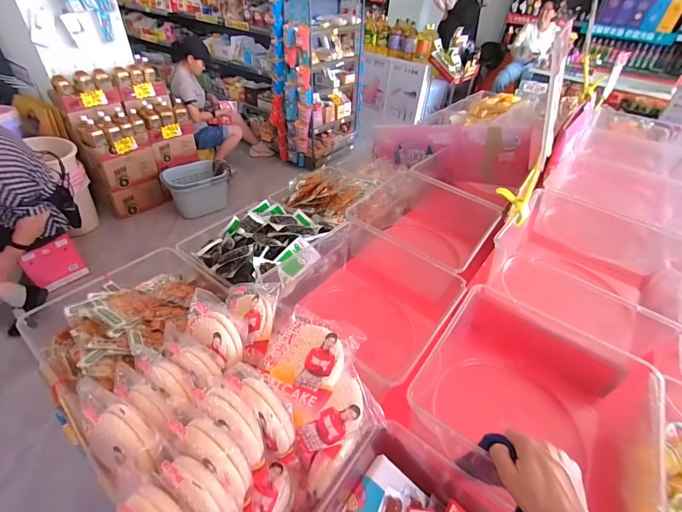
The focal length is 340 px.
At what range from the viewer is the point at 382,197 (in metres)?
1.021

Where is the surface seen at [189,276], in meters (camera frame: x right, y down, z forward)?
(-0.378, 0.050, 0.844)

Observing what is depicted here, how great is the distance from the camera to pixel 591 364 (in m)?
0.624

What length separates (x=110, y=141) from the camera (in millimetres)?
2175

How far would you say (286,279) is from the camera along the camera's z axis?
0.775 metres

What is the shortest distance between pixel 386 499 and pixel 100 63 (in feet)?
9.437

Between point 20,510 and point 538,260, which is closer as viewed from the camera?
point 538,260

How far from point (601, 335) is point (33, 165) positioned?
7.158ft

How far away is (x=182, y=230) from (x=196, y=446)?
95.00 inches

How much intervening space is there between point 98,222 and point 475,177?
8.311 feet

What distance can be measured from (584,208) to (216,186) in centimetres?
233.8

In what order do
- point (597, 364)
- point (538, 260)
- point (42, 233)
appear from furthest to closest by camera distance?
point (42, 233) > point (538, 260) > point (597, 364)

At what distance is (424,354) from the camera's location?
0.532 m

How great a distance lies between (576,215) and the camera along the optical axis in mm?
918

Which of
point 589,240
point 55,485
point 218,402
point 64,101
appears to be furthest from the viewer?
point 64,101

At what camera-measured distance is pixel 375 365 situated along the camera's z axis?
0.731 m

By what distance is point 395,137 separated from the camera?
1345 millimetres

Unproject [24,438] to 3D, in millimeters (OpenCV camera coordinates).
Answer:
(-1382, 797, 1477)

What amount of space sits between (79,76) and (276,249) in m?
2.273

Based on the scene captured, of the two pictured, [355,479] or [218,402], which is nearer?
[218,402]

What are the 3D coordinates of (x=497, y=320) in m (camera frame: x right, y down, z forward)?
(0.325, 0.133, 0.700)

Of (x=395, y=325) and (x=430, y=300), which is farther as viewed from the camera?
(x=430, y=300)

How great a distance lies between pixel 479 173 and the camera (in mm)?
1184
